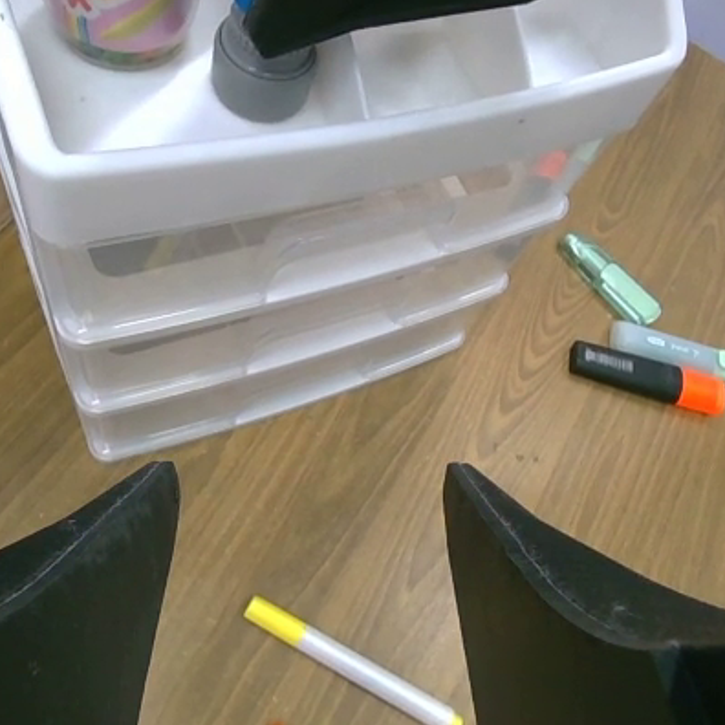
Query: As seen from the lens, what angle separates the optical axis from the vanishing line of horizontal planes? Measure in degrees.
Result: 60
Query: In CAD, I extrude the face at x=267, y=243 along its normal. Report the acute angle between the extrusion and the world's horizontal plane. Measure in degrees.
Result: 12
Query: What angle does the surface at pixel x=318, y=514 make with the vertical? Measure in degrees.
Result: 90
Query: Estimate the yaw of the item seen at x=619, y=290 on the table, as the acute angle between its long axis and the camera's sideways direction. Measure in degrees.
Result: 49
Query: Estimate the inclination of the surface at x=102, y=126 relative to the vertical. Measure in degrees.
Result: 89
